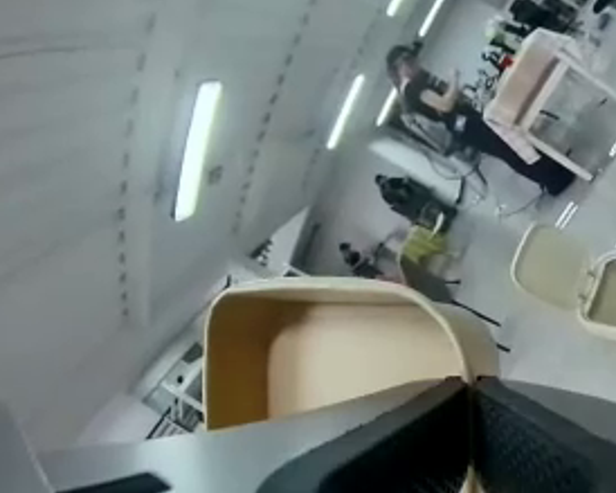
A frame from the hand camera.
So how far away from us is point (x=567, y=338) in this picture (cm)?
Its depth is about 117.3 centimetres.
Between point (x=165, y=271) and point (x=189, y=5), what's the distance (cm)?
About 234.0 centimetres.
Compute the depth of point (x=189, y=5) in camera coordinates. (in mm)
It's 2153 millimetres away.
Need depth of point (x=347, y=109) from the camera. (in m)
That's 4.692 metres.
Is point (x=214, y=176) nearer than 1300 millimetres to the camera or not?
no
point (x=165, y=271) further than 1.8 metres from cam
yes
